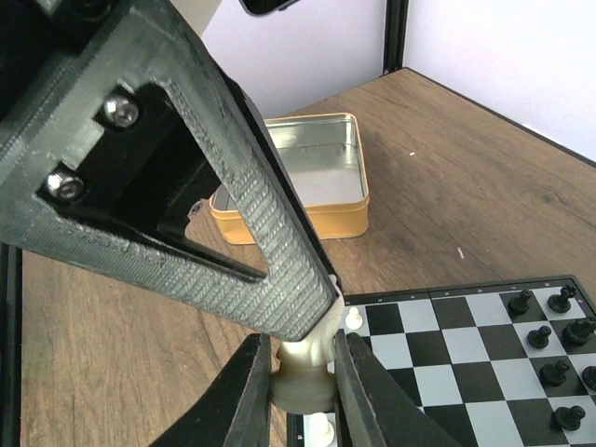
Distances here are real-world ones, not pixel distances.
The spot at pixel (487,142) and the spot at pixel (361,320) are 35.1 cm apart.
The spot at pixel (155,385) and the spot at pixel (167,206) are 29.5 cm apart.
The spot at pixel (57,285) and the spot at pixel (99,144) are 44.9 cm apart.
Between the spot at pixel (99,144) and the spot at pixel (167,206), the greater distance from the camera belongs to the spot at pixel (167,206).
Along the camera's viewing axis, the spot at pixel (155,385) is 34.2 cm out.
Measured from the camera, the closer of the spot at pixel (263,144) and the spot at pixel (487,142) is the spot at pixel (263,144).
The camera's distance to the spot at pixel (361,320) comes out to 34.0 cm.
